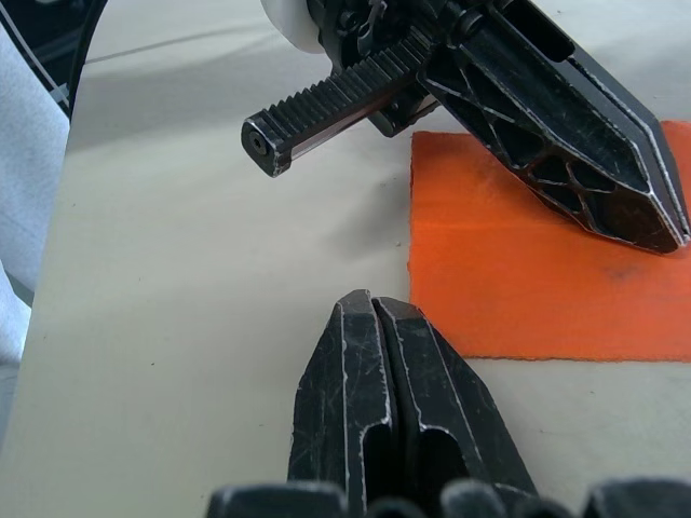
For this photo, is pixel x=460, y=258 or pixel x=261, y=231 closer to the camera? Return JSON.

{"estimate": "pixel x=460, y=258"}

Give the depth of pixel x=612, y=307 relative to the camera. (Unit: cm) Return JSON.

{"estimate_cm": 9.5}

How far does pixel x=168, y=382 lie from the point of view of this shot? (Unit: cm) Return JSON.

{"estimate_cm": 10.4}

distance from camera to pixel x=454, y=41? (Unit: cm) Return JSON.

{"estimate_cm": 9.8}

